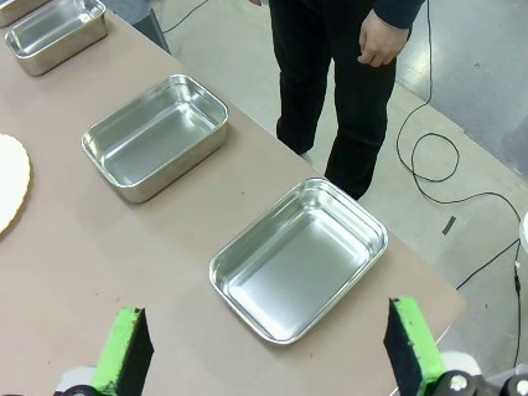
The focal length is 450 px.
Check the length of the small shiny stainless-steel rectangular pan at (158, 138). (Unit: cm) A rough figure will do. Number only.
19
